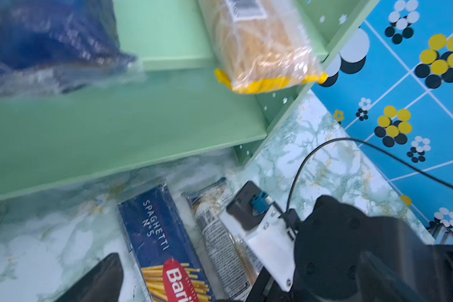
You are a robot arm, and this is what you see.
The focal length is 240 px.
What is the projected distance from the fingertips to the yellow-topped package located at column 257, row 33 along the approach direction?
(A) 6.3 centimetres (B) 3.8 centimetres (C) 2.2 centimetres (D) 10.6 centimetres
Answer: D
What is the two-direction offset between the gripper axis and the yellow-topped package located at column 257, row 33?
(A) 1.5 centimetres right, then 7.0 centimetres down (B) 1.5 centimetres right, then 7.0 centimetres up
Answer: B
